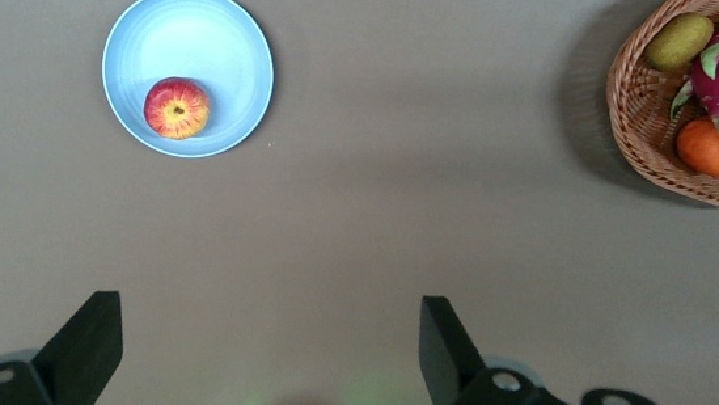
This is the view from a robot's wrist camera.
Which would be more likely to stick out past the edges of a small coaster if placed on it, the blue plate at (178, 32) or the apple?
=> The blue plate.
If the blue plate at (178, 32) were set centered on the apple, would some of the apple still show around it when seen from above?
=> No.
